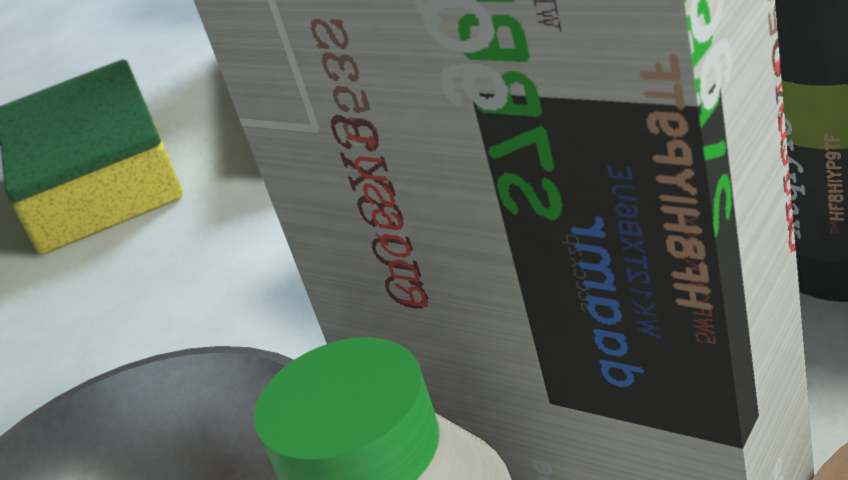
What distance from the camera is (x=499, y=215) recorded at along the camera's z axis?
8.25 inches

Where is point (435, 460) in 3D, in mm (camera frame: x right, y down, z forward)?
(2, 38, 195)

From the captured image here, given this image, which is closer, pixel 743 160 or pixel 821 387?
pixel 743 160

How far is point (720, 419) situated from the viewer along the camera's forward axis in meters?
0.21

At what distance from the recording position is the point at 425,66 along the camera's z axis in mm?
197

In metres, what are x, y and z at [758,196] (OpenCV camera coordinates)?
(0.060, -0.008, 0.201)

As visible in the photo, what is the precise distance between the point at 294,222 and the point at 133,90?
29.6 cm

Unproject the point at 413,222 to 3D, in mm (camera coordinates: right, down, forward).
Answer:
(-2, -3, 224)

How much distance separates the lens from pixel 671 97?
0.17 meters

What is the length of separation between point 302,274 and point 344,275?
0.01m

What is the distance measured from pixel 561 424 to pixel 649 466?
2.0cm

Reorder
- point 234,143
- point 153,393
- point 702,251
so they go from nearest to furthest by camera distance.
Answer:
point 702,251, point 153,393, point 234,143

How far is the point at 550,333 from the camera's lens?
8.74 inches

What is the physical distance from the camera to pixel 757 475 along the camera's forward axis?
8.75 inches

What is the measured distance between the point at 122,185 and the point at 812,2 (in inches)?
11.70

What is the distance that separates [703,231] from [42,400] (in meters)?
0.28

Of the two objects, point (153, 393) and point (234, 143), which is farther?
point (234, 143)

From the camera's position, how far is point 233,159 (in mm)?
507

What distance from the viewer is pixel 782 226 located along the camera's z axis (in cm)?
21.5

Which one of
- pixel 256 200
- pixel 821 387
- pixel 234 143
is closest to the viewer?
pixel 821 387

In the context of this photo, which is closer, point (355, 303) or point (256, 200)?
point (355, 303)

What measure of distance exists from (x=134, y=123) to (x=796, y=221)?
0.936ft

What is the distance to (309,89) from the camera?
0.711ft
